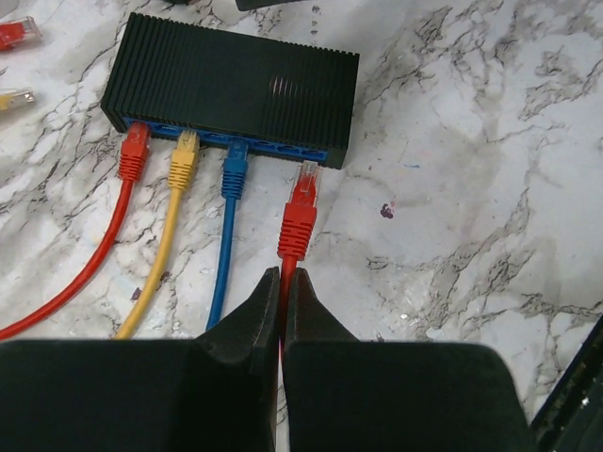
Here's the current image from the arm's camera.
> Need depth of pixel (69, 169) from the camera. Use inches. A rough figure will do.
9 in
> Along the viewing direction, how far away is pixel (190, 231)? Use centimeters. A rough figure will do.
22 cm
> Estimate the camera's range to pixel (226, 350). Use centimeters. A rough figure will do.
7 cm
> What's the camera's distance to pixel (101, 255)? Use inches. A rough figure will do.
8 in
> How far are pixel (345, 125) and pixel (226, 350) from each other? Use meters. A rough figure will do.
0.17 m
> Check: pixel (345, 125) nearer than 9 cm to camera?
No
